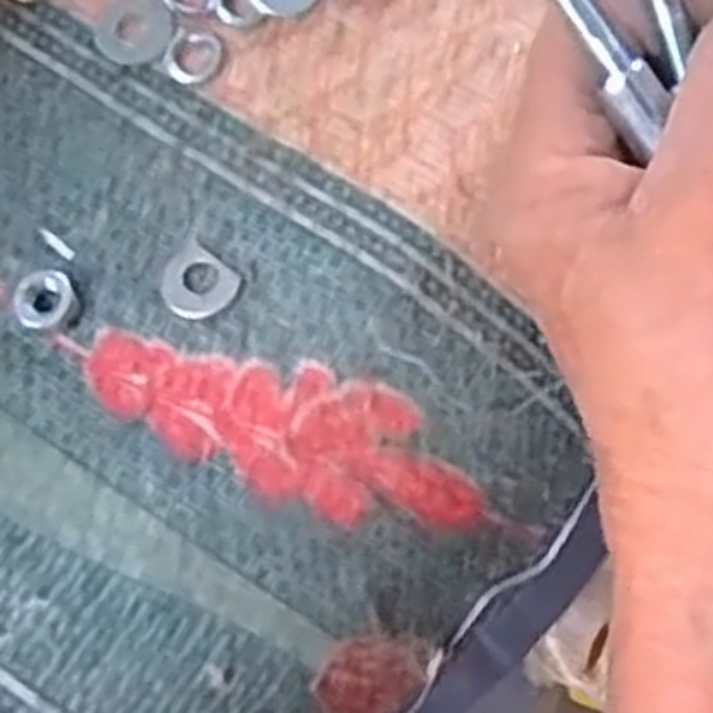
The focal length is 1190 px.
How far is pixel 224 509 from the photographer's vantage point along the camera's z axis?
254 millimetres

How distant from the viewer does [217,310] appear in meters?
0.264

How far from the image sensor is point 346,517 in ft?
0.846

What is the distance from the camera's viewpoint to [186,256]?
0.269m

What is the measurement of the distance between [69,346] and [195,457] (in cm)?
4.0

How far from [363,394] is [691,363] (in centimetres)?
7.6

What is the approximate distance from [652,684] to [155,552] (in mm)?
104

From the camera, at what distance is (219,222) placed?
271 millimetres

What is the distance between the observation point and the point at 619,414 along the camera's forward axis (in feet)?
0.723

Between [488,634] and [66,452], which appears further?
[488,634]

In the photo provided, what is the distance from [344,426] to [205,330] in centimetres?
3.8

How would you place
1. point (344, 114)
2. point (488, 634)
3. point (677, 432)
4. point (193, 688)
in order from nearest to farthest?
point (677, 432) → point (193, 688) → point (344, 114) → point (488, 634)

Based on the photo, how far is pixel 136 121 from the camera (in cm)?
27.9

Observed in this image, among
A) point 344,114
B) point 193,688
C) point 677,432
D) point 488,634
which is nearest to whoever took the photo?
point 677,432

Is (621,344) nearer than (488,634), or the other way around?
(621,344)

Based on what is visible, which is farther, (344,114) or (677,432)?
(344,114)

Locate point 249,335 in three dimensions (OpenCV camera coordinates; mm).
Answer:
(-23, -5, 262)

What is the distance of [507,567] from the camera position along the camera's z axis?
291 millimetres

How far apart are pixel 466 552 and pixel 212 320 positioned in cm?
8.0

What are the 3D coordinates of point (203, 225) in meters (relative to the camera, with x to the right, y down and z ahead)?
(-0.035, -0.030, 0.271)

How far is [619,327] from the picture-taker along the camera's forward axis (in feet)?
0.713

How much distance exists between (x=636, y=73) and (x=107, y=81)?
0.124 metres

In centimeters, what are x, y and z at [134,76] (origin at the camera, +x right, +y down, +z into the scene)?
(-5.2, -6.6, 28.2)
